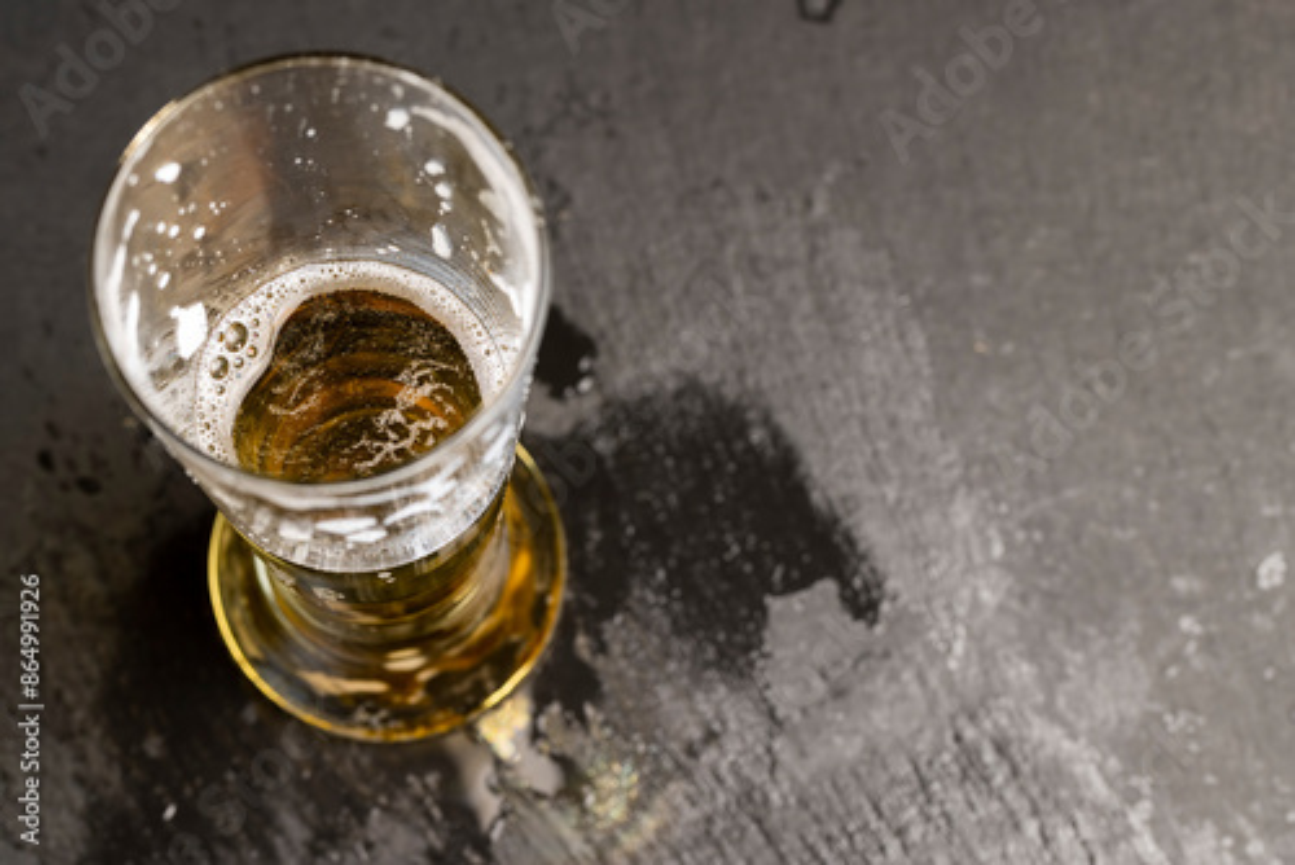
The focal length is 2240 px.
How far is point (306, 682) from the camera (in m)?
0.458
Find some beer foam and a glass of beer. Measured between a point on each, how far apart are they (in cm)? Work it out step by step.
Beer foam: at (273, 312), depth ≈ 41.7 cm
Glass of beer: at (345, 381), depth ≈ 42.1 cm
Gap across the image ≈ 1.8 cm
Depth gap = 42.1 − 41.7 = 0.4 cm
Straight-line distance = √(gap across the image² + depth gap²) = √(1.8² + 0.4²) = 1.8 cm
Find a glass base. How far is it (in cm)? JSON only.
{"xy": [397, 669], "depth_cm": 46.3}
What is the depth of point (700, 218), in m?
0.483
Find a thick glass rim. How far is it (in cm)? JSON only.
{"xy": [449, 441], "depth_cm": 35.6}
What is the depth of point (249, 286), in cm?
41.6
